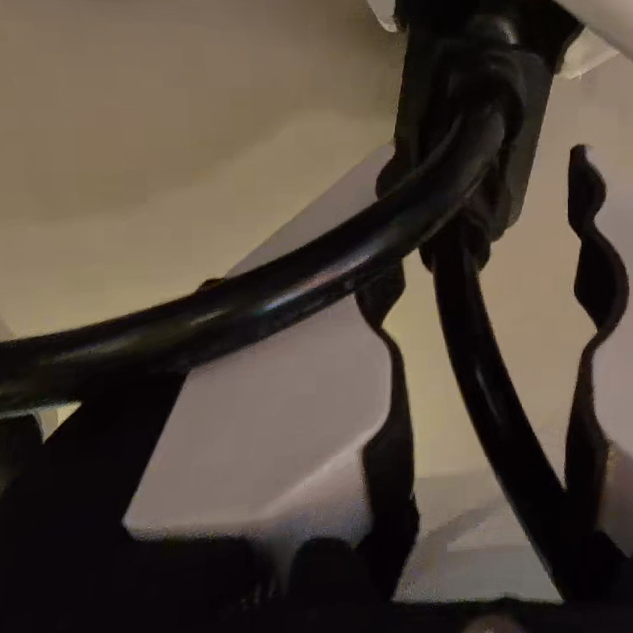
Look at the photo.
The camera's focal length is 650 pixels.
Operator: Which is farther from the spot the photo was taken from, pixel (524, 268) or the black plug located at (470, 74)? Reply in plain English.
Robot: Pixel (524, 268), it's more distant.
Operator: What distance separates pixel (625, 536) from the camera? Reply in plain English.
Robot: The depth is 7.3 cm.
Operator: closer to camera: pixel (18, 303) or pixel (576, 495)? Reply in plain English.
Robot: The nearer one is pixel (576, 495).
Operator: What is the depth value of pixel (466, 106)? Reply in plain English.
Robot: That's 10.5 cm.
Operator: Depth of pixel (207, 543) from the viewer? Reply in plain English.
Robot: Pixel (207, 543) sits about 7.0 cm away.
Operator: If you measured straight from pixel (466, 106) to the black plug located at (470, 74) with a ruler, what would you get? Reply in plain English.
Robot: Close to 1.0 cm.
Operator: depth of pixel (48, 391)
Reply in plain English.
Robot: About 8.7 cm from the camera.
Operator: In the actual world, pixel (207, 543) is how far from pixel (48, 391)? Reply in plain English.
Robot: I'd say 2.9 cm.
